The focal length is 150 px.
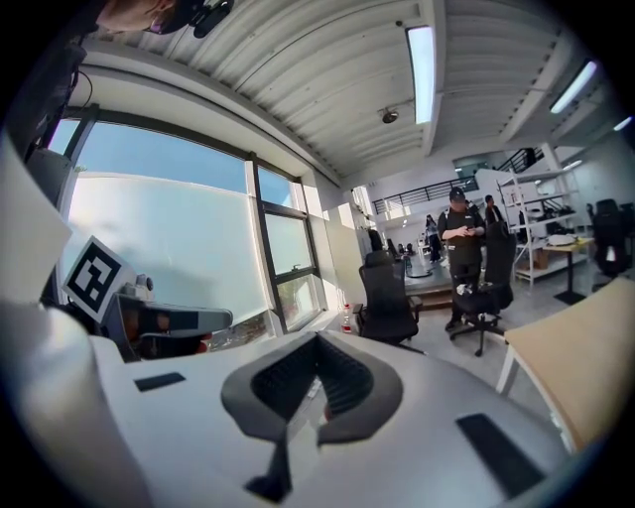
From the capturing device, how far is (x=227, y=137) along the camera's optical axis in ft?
3.61

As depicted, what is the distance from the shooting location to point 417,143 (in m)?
2.00

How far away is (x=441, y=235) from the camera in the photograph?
1515 mm

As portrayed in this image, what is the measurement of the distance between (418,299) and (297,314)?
4.651 ft

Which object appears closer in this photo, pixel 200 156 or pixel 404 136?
pixel 200 156

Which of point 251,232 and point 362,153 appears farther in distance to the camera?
point 362,153

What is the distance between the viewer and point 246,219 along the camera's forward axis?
1.39 meters

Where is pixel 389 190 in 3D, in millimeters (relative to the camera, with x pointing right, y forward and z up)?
(3184, 6263, 2990)

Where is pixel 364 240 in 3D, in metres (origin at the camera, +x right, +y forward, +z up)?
(0.652, 2.167, 0.218)

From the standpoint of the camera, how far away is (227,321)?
6.32 inches

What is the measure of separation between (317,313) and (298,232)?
117.4 cm

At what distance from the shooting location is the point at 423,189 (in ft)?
18.26

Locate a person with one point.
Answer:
[464,248]

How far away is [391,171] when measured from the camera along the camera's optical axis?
252.8 centimetres

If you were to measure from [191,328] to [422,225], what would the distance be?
7.71 metres

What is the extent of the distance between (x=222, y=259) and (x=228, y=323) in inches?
46.78

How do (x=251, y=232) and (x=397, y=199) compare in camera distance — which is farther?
(x=397, y=199)

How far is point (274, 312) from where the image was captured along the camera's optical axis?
54.96 inches
